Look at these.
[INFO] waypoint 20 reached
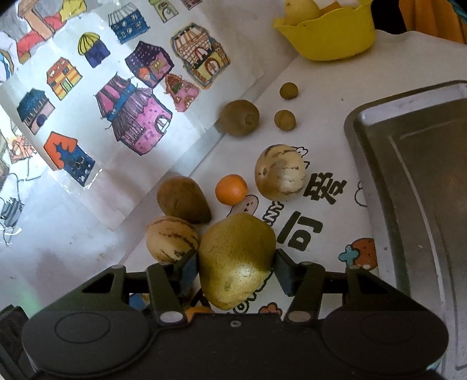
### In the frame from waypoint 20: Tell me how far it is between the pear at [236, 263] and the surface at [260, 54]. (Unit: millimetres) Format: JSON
{"result_mm": 384}

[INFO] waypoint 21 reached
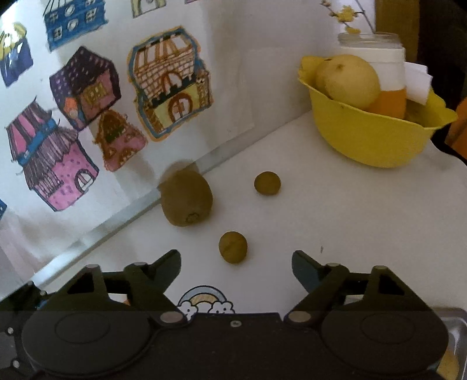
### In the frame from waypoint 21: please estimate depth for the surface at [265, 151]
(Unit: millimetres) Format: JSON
{"result_mm": 289}

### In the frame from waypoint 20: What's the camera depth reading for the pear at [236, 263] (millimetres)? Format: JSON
{"result_mm": 117}

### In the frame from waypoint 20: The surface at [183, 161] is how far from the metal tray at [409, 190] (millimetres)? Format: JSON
{"result_mm": 284}

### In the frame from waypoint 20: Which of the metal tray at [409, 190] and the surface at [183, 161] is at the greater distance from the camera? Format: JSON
{"result": "surface at [183, 161]"}

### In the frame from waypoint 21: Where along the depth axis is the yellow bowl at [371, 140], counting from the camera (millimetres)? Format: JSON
{"result_mm": 192}

